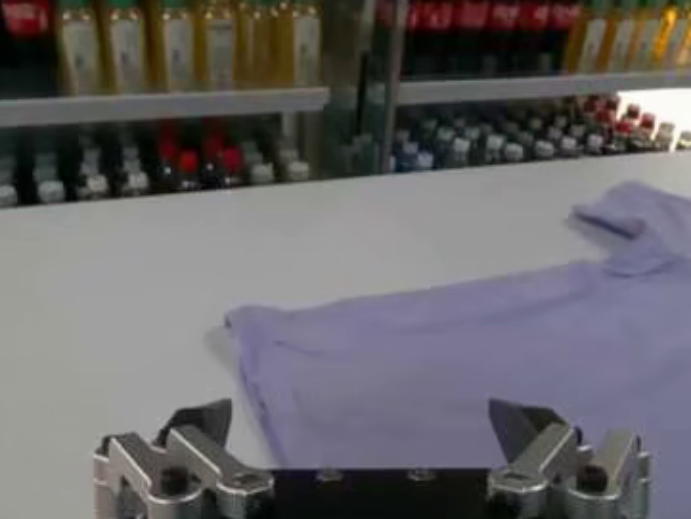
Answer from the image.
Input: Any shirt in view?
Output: Yes
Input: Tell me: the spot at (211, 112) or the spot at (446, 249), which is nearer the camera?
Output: The spot at (446, 249).
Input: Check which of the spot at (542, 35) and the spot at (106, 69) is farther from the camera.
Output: My answer is the spot at (542, 35).
